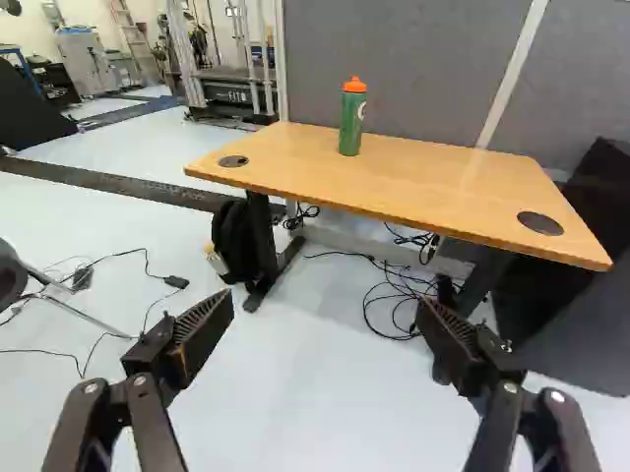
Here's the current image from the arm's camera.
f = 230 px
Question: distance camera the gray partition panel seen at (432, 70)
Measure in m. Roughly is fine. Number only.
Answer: 0.83

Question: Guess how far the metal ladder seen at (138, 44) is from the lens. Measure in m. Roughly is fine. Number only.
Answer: 5.16

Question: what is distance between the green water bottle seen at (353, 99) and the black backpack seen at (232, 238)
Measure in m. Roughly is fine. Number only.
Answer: 0.74

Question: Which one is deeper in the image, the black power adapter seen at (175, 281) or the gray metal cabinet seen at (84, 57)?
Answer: gray metal cabinet

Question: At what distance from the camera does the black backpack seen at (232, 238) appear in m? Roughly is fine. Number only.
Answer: 1.06

